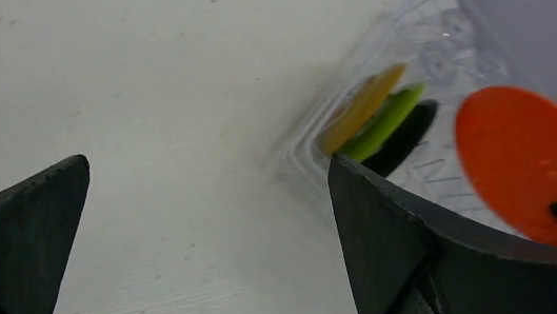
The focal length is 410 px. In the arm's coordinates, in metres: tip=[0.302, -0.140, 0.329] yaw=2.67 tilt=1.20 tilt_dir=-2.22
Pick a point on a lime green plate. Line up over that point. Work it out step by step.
Lime green plate: at (399, 103)
Where the gripper would land: (79, 223)
Error right in the image ≈ 0.305 m
Error up in the image ≈ 0.130 m
Image right, in the arm's axes = (cos(yaw), sin(yaw)) = (cos(2.67), sin(2.67)) = (-0.891, 0.454)
Image up, in the arm's axes = (-sin(yaw), cos(yaw)) = (-0.454, -0.891)
Move = error right × image right + error up × image up = 0.305 × (-0.891, 0.454) + 0.130 × (-0.454, -0.891) = (-0.331, 0.023) m
New position = tip + move = (0.302, -0.140) + (-0.331, 0.023) = (-0.029, -0.117) m
Distance to move = √((-0.331)² + 0.023²) = 0.332 m
Lined up before the move (within 0.02 m)? 0.332 ≥ 0.02, so no
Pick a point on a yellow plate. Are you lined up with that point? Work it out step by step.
Yellow plate: at (361, 108)
Where the gripper would land: (79, 223)
Error right in the image ≈ 0.273 m
Error up in the image ≈ 0.127 m
Image right, in the arm's axes = (cos(yaw), sin(yaw)) = (cos(2.67), sin(2.67)) = (-0.891, 0.454)
Image up, in the arm's axes = (-sin(yaw), cos(yaw)) = (-0.454, -0.891)
Move = error right × image right + error up × image up = 0.273 × (-0.891, 0.454) + 0.127 × (-0.454, -0.891) = (-0.301, 0.011) m
New position = tip + move = (0.302, -0.140) + (-0.301, 0.011) = (0.001, -0.129) m
Distance to move = √((-0.301)² + 0.011²) = 0.301 m
Lined up (within 0.02 m)? 0.301 ≥ 0.02, so no
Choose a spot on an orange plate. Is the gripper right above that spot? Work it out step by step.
Orange plate: at (506, 124)
Where the gripper would land: (79, 223)
Error right in the image ≈ 0.294 m
Error up in the image ≈ 0.073 m
Image right, in the arm's axes = (cos(yaw), sin(yaw)) = (cos(2.67), sin(2.67)) = (-0.891, 0.454)
Image up, in the arm's axes = (-sin(yaw), cos(yaw)) = (-0.454, -0.891)
Move = error right × image right + error up × image up = 0.294 × (-0.891, 0.454) + 0.073 × (-0.454, -0.891) = (-0.295, 0.068) m
New position = tip + move = (0.302, -0.140) + (-0.295, 0.068) = (0.007, -0.072) m
Distance to move = √((-0.295)² + 0.068²) = 0.303 m
Lined up (within 0.02 m)? 0.303 ≥ 0.02, so no
